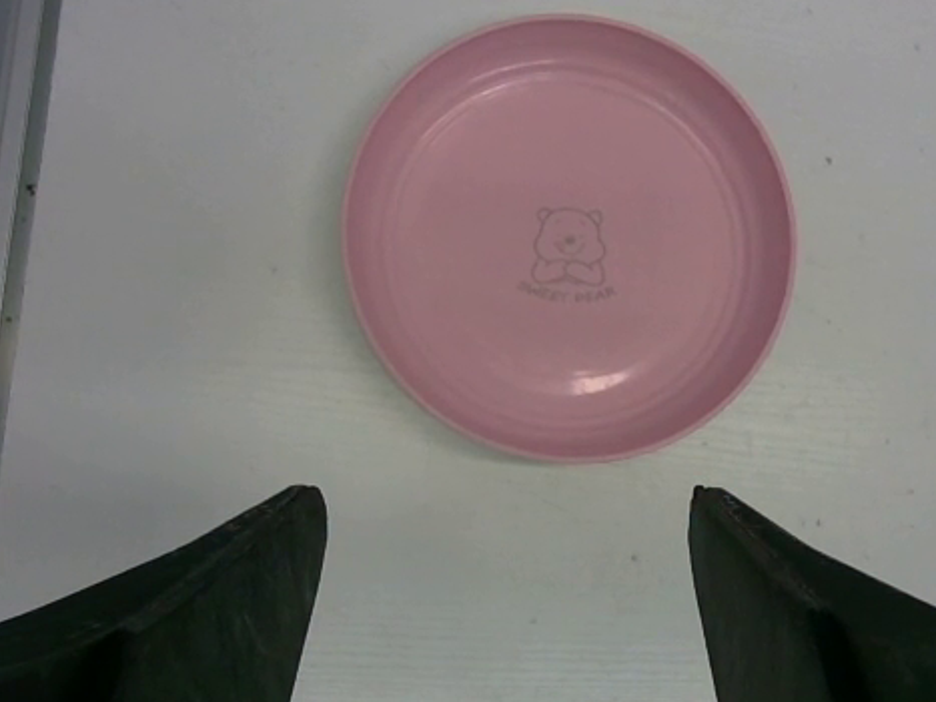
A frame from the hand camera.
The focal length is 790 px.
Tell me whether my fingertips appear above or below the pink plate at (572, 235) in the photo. Below.
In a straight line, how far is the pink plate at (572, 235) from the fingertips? About 0.237 m.
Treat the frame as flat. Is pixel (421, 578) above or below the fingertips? Below.
